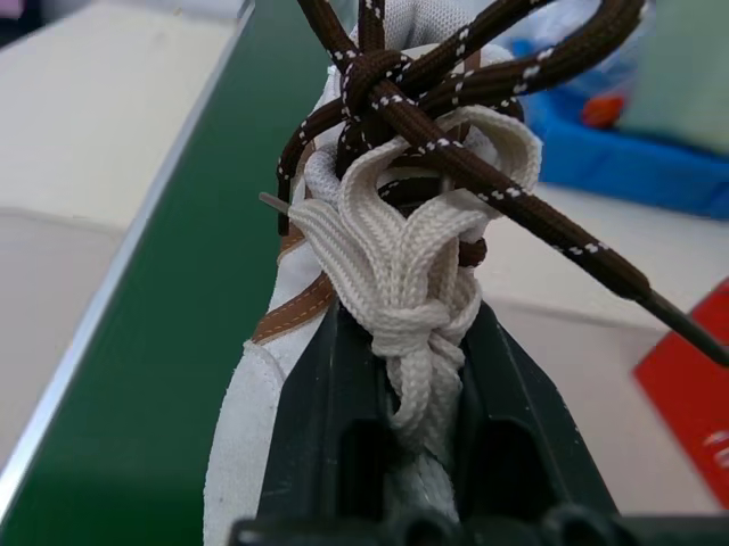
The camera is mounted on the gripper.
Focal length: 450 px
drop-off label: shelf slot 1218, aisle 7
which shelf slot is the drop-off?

Slot 1218

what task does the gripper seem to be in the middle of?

It seems to be handling or tying the laces on a shoe.

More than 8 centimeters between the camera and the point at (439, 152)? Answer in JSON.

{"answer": false}

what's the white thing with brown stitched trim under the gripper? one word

Shoe

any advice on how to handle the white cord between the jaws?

Grip firmly, pull gently, avoid snagging.

